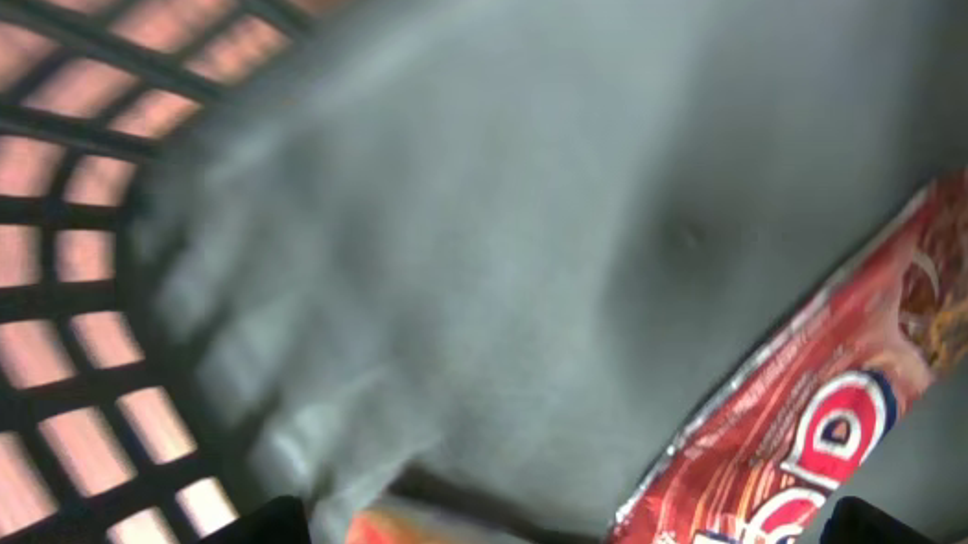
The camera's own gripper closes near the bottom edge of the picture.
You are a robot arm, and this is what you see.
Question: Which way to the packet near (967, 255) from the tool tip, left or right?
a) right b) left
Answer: a

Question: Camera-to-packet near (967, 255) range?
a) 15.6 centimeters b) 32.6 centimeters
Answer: a

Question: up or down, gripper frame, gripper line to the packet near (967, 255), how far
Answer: Up 1.9 centimeters.

